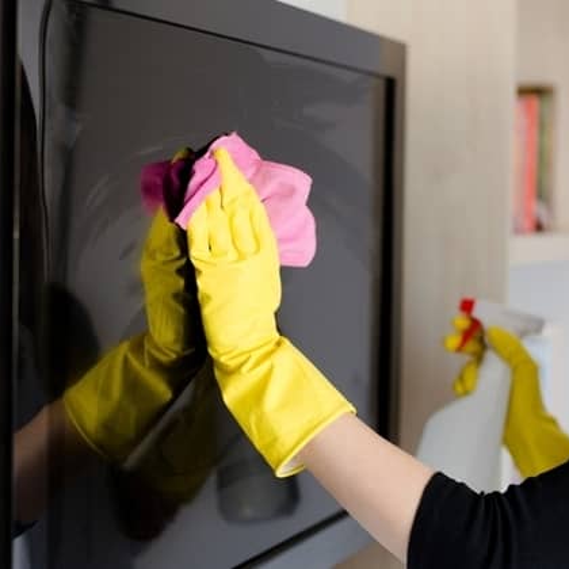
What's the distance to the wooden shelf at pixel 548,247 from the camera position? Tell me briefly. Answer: The camera sees the wooden shelf at pixel 548,247 at a depth of 2.265 m.
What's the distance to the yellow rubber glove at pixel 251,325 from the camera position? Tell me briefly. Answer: The camera sees the yellow rubber glove at pixel 251,325 at a depth of 1.477 m.
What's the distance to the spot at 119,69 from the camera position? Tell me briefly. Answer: The camera sees the spot at 119,69 at a depth of 1.469 m.
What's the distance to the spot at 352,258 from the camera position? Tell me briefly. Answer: The camera sees the spot at 352,258 at a depth of 1.797 m.
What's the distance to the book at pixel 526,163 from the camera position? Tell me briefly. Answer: The camera sees the book at pixel 526,163 at a depth of 2.472 m.
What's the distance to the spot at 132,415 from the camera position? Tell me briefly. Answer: The camera sees the spot at 132,415 at a depth of 1.505 m.
